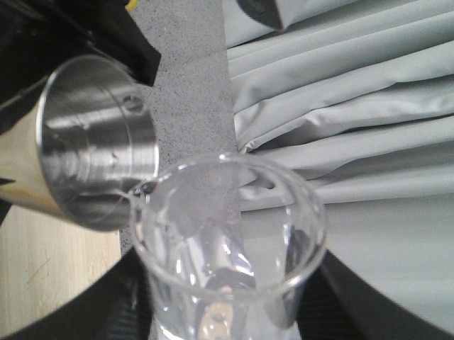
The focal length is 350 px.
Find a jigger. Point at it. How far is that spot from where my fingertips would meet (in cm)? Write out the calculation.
Where the fingertips would meet: pixel (231, 256), depth ≈ 11.7 cm
Jigger: pixel (82, 146), depth ≈ 10.5 cm
Ahead = object depth - fingertip depth = 10.5 - 11.7 = -1.2 cm
Right of the fingertips ≈ -4.5 cm
Down from the fingertips ≈ -3.6 cm
Straight-line distance = √(ahead² + right² + down²) = √((-1.2)² + (-4.5)² + (-3.6)²) = 5.9 cm
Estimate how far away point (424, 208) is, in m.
0.520
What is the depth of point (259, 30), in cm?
59.8
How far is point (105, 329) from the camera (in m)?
0.065
